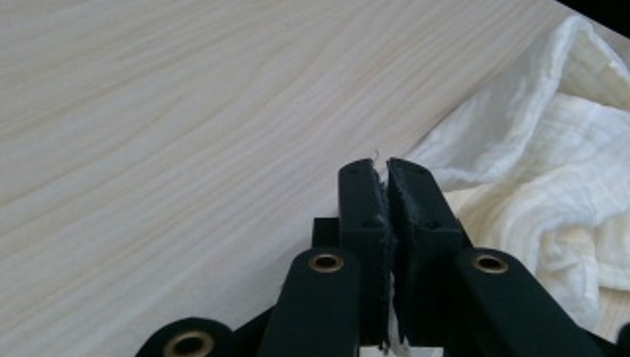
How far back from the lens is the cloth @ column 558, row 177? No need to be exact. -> 18 cm, roughly.
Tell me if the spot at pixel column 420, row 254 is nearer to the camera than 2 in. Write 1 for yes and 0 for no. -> 0
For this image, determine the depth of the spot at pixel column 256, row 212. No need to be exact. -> The camera is 20 cm from the spot at pixel column 256, row 212.
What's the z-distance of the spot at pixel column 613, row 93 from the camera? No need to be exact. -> Its depth is about 21 cm.
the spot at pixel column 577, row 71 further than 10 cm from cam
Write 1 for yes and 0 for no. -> 1
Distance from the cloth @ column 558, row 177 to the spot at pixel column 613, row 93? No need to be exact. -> Around 7 cm, point to point.
